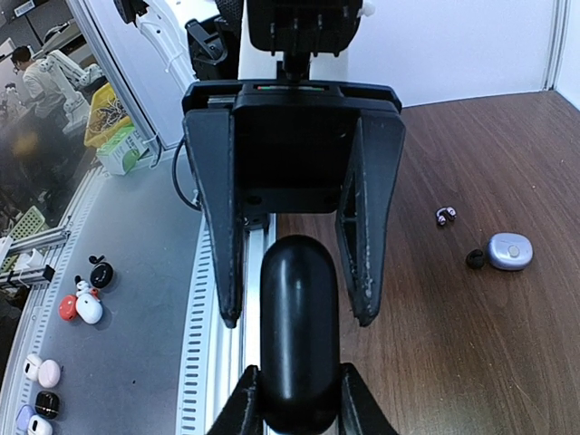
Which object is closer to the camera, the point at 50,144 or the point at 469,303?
the point at 469,303

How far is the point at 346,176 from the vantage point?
0.467 ft

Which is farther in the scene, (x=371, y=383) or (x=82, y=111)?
(x=82, y=111)

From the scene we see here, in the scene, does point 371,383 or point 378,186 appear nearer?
point 378,186

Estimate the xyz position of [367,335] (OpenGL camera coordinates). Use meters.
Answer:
(0.081, -0.134, -0.319)

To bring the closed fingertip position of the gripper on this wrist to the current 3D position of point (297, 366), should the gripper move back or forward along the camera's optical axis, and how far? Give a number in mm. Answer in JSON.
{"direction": "back", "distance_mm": 18}

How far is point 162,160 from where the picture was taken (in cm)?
66.6

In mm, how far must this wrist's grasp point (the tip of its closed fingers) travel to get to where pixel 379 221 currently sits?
60

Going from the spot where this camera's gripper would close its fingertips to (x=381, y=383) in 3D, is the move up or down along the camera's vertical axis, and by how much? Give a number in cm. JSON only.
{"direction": "down", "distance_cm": 12.1}

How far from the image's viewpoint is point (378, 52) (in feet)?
1.792

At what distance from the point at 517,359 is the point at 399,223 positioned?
23.6cm

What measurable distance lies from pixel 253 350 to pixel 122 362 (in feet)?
0.661

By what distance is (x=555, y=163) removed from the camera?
1.291 feet

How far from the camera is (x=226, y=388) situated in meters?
0.312

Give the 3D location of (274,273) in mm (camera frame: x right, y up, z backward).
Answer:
(-6, -17, -89)

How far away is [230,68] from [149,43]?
0.455m

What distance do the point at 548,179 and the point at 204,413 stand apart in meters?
0.598

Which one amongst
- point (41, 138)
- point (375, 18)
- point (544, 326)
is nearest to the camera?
point (544, 326)

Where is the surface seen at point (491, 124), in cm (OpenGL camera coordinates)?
(37.9, 17.5, -49.0)

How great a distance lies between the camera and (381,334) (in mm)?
315

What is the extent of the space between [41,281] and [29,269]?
2.28 inches

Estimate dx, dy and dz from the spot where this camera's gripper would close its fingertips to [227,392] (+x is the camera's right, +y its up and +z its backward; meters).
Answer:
(-0.078, -0.149, -0.216)

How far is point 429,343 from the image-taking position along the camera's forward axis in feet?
0.965

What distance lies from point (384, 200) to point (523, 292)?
0.324 metres

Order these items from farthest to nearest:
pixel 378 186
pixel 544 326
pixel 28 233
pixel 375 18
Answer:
pixel 28 233 → pixel 375 18 → pixel 544 326 → pixel 378 186

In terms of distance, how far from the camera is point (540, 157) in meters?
0.411

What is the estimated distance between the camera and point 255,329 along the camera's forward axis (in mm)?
355
